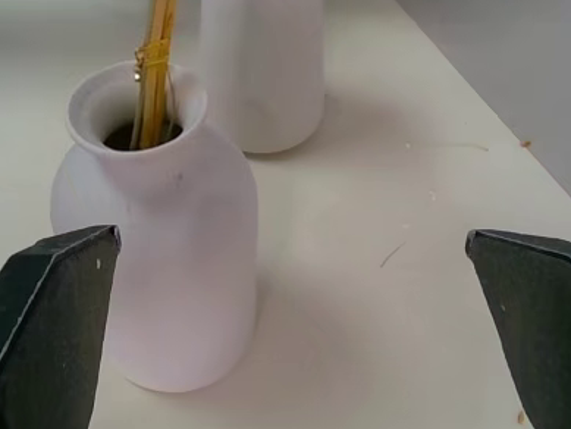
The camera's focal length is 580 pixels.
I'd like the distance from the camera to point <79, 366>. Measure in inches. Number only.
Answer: 3.2
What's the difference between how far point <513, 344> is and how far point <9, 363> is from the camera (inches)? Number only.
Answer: 1.3
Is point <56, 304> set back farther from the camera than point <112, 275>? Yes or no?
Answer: no
